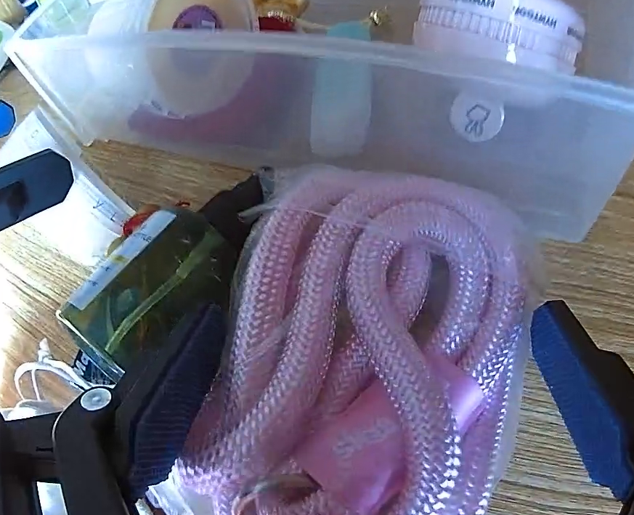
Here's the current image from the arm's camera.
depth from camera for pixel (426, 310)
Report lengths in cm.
11.0 cm

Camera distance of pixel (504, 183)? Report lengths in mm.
121 mm

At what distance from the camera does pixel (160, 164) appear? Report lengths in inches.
8.0 in

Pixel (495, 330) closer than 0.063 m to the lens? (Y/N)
N

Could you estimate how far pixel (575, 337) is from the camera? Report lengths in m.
0.085 m

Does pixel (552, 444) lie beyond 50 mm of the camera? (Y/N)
Y

